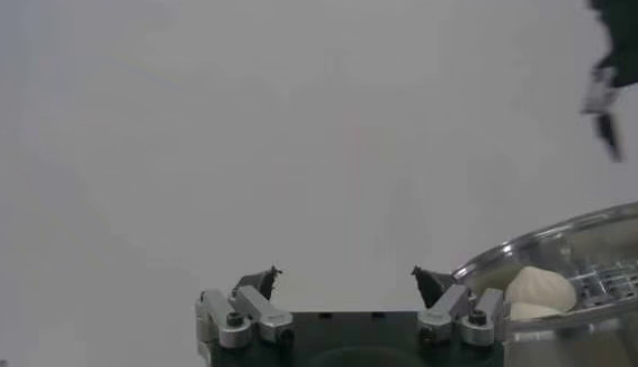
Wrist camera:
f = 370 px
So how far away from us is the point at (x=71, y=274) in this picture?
621 millimeters

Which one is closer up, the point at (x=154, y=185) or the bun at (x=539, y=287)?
the bun at (x=539, y=287)

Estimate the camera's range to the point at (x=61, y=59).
645 millimeters

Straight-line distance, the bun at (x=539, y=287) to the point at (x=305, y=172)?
397 millimeters

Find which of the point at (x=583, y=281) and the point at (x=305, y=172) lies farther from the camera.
the point at (x=305, y=172)

